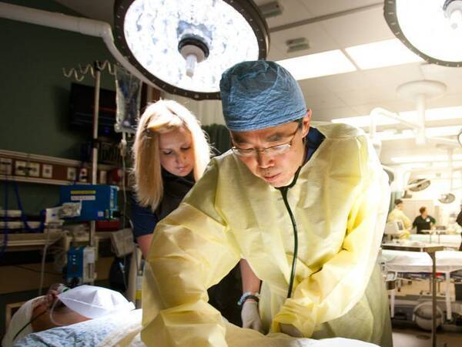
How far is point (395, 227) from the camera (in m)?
3.81
